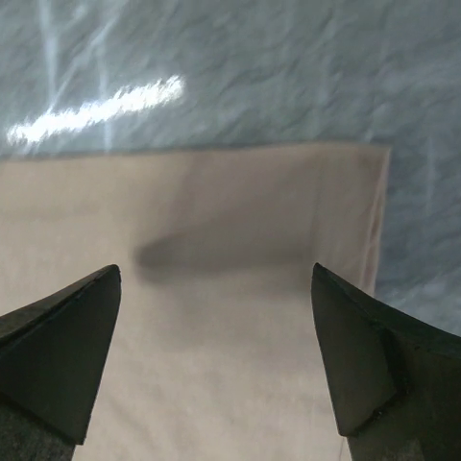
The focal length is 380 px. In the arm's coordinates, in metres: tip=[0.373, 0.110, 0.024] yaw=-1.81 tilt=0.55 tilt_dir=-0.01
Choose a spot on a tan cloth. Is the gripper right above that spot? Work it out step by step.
Tan cloth: pixel (214, 234)
Spot straight below the gripper: (218, 264)
Gap right in the picture ≈ -0.002 m
Gap up in the picture ≈ 0.013 m
Picture right, in the arm's axes = (cos(yaw), sin(yaw)) = (cos(-1.81), sin(-1.81)) = (-0.237, -0.972)
Picture up, in the arm's axes = (-sin(yaw), cos(yaw)) = (0.972, -0.237)
Move = gap right · picture right + gap up · picture up = -0.002 · (-0.237, -0.972) + 0.013 · (0.972, -0.237) = (0.013, -0.001) m
Target = tip + move = (0.373, 0.110) + (0.013, -0.001) = (0.386, 0.109) m
Length of the move = √(0.013² + (-0.001)²) = 0.013 m
Lined up (within 0.02 m)? 0.013 < 0.02, so yes
